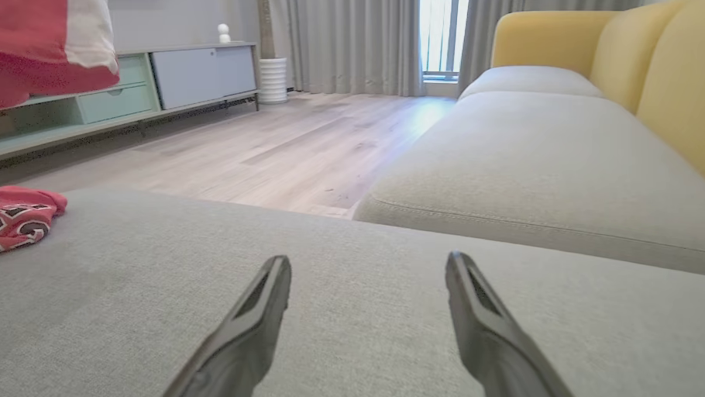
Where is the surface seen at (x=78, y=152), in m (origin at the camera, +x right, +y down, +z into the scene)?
(-1.522, -0.255, 2.157)

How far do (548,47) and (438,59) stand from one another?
139.3cm

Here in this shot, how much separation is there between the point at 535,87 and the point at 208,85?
202.9 centimetres

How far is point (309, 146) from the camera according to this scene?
2.167 m

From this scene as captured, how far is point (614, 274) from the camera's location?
1.032 feet

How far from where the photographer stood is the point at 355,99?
3536 millimetres

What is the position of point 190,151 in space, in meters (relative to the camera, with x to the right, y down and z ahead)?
(-0.872, -0.249, 2.099)

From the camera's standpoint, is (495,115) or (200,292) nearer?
(200,292)

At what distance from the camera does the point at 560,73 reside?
1.995 m

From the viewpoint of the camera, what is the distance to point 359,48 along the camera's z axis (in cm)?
375.9

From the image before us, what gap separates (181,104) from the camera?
243.4cm

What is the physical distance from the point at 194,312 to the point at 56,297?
12.1 cm

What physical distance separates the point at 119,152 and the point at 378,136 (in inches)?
56.59

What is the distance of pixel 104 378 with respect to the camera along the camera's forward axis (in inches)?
8.40

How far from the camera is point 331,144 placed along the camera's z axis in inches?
84.93

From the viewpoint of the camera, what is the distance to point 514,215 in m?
0.508

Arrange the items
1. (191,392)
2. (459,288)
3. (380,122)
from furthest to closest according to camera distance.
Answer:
(380,122) → (459,288) → (191,392)

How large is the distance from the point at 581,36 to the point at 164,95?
2471mm

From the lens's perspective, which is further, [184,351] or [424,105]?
[424,105]

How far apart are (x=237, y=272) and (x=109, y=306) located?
0.305 ft

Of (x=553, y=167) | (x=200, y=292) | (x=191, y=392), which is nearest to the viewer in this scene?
(x=191, y=392)

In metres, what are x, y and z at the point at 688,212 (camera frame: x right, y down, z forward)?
(0.438, 0.017, 0.477)

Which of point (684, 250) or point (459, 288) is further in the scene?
point (684, 250)
